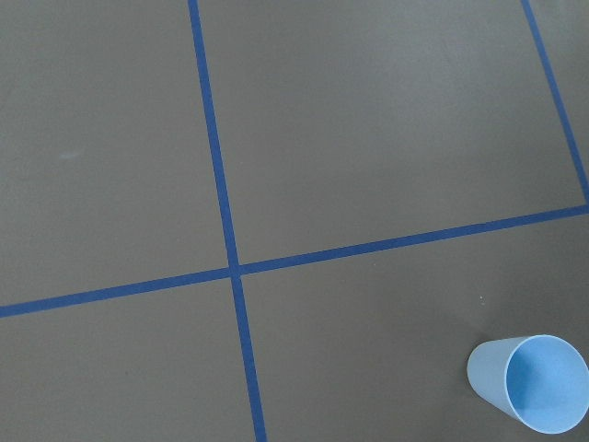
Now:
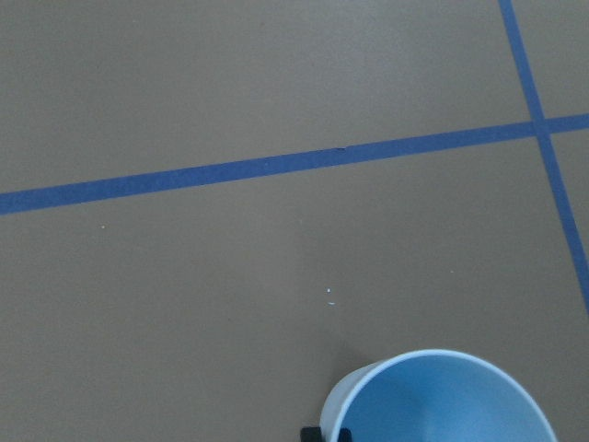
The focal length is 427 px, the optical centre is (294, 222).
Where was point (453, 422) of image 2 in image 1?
[548, 364]
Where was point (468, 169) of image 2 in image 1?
[551, 233]
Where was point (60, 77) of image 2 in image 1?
[346, 192]
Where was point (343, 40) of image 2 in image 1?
[480, 163]
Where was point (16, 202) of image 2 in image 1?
[332, 253]
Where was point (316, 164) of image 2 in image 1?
[469, 232]
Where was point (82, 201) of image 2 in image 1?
[360, 252]
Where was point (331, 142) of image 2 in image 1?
[476, 220]
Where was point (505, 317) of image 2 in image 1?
[573, 314]
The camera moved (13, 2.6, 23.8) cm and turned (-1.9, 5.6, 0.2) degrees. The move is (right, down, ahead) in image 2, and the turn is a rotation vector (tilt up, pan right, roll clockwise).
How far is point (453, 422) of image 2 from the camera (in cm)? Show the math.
Match in image 1: (548, 364)
Lens distortion: small
Without the rotation = (548, 364) rotated by (1.9, -5.6, -0.2) degrees = (493, 341)
Shift in y = 341 − 422 = -81 px
Pixels from centre = 341 − 222 = 119 px
Depth = (focal length × move down − pixels from centre × move ahead) / shift = (427 × 2.6 − 119 × 23.8) / (-81) = (1110.2 − 2832.2) / (-81) = -1722 / (-81) = 21.3 cm
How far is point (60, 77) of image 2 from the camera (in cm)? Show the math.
Match in image 1: (346, 192)
Lens distortion: small
Without the rotation = (346, 192) rotated by (1.9, -5.6, -0.2) degrees = (304, 178)
Shift in x = 304 − 60 = 244 px
Pixels from centre = 304 − 294 = 10 px
Depth = (focal length × move right − pixels from centre × move ahead) / shift = (427 × 13 − 10 × 23.8) / 244 = (5551 − 238) / 244 = 5313 / 244 = 21.8 cm
